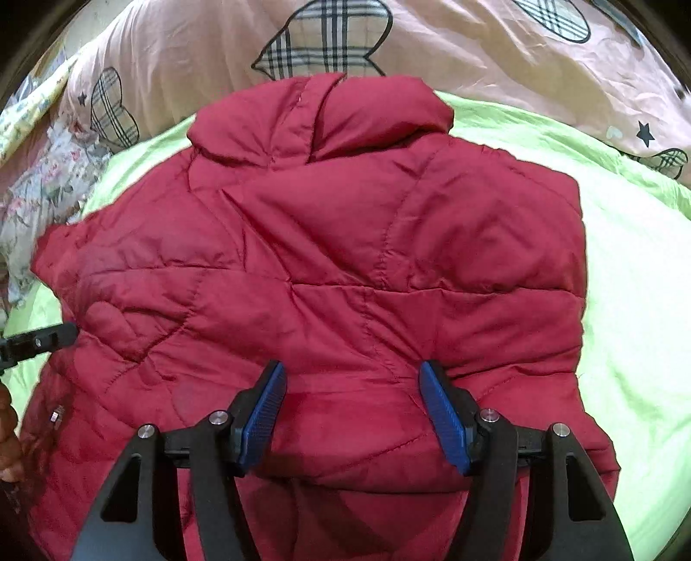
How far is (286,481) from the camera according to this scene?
0.307 feet

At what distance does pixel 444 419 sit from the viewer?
0.082m

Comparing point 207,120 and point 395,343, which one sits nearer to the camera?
point 395,343

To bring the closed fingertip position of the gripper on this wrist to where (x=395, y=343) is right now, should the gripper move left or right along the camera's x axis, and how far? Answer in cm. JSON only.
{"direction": "right", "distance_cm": 2.1}

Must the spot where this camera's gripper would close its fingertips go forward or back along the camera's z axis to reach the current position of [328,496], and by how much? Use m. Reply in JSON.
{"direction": "back", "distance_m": 0.037}

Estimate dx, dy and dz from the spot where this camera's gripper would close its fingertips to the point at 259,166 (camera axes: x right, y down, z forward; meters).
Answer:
(-0.079, -0.145, 0.069)

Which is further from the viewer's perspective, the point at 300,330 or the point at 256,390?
the point at 300,330

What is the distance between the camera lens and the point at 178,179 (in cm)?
19.6

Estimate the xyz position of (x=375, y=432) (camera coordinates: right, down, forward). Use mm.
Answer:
(10, 57, 100)

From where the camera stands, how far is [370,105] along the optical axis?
0.180 m

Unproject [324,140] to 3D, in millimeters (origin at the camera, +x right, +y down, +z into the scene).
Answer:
(-21, -126, 190)

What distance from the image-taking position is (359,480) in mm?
91

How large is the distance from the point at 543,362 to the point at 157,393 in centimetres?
21.6

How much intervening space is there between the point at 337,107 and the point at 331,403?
0.220 m

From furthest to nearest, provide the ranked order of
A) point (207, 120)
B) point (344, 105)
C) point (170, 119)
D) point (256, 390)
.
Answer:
point (170, 119) → point (207, 120) → point (344, 105) → point (256, 390)

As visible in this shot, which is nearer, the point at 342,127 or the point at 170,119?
the point at 342,127

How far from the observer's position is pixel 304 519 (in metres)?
0.084

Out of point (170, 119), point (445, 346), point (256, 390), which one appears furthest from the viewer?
point (170, 119)

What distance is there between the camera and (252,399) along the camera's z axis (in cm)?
8.3

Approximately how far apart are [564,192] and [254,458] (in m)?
0.203

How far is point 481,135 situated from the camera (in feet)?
0.770

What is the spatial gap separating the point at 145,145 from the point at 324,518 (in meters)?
0.560

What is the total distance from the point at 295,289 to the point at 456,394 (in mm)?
91

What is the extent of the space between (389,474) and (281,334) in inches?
3.20

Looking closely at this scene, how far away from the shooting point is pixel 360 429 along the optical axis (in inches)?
4.00

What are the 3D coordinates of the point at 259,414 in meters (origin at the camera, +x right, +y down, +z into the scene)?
(-0.031, 0.040, 0.079)

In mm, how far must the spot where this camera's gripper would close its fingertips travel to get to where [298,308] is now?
40
